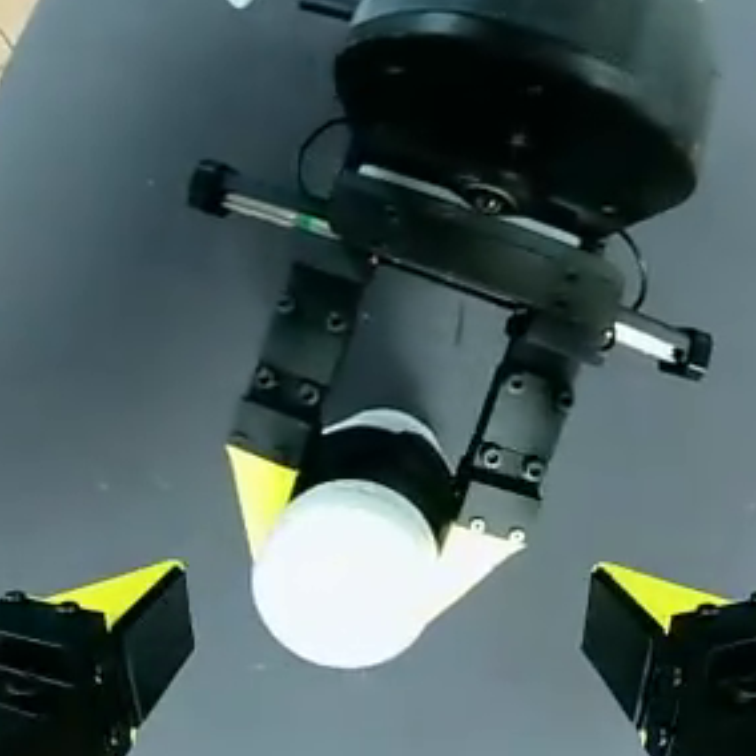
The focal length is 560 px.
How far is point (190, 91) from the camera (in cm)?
33.0
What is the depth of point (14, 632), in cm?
6.1
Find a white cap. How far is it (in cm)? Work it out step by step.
Pixel: (342, 578)
Edges: (254, 573), (435, 573)
Apparent size = 435 - 254 = 181 px
Physical size: about 3.9 cm
Depth = focal length * physical size / apparent size = 560 * 3.9 / 181 = 12.1 cm
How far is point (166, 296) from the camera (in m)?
0.322
